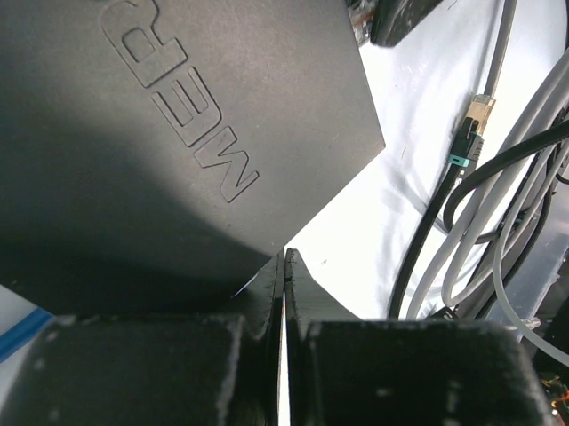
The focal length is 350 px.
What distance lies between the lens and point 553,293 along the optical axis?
0.75 metres

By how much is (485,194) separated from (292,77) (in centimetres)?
13.3

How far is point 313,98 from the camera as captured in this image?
0.09 m

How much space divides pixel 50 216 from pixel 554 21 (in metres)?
0.34

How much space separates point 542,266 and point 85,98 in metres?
0.73

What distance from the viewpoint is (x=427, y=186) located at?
0.22 metres

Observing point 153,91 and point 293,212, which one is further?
point 293,212

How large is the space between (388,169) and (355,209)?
0.03m

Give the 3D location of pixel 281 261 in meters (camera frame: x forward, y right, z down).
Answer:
(0.130, -0.002, 0.017)

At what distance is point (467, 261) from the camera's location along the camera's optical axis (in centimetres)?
32.5

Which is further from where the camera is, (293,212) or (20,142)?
(293,212)

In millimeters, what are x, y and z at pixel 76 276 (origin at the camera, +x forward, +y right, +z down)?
(72, -44, 13)

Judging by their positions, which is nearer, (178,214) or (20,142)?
(20,142)

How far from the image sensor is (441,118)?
20.3cm

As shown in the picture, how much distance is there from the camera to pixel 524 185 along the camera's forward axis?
34.9 cm

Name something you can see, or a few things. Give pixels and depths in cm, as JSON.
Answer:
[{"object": "table", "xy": [382, 222], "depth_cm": 20.3}, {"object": "switch", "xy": [178, 132], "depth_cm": 7.5}]

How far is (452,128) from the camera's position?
21.6 centimetres

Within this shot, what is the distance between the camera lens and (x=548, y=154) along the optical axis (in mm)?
333
